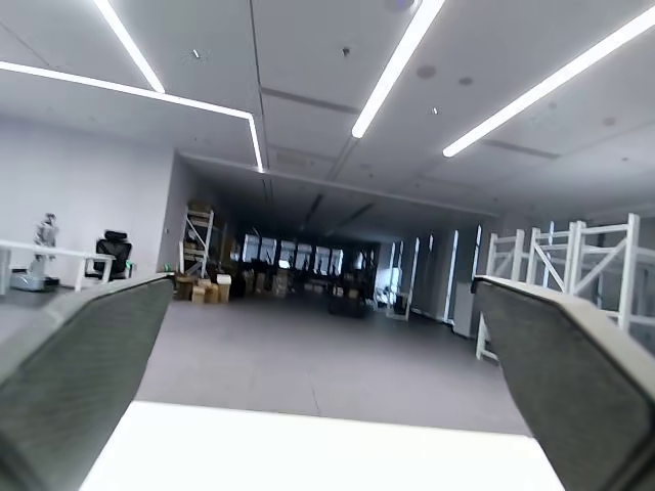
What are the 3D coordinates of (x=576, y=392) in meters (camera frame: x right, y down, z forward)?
(0.047, 0.024, 0.058)

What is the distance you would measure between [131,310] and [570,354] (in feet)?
0.307

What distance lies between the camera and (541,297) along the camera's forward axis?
0.067 m

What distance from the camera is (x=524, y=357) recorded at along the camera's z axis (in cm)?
7.2

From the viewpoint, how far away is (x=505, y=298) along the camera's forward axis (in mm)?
79

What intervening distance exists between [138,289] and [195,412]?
422mm

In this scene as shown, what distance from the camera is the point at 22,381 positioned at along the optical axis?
47mm

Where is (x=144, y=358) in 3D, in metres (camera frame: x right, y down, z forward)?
(-0.047, 0.025, 0.081)

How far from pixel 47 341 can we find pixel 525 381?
0.315 ft

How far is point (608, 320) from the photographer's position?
5.9 centimetres

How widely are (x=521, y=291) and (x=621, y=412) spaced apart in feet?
0.098

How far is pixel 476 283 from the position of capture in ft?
0.302

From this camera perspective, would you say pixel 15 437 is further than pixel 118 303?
No

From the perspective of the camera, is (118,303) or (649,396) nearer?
(649,396)

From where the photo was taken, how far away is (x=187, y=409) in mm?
427

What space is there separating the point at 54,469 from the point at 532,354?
3.81 inches

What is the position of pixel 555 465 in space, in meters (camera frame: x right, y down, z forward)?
(0.048, 0.042, 0.064)

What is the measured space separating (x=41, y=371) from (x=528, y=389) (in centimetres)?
9.6

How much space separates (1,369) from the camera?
4.6 cm

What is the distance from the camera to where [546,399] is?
0.066m
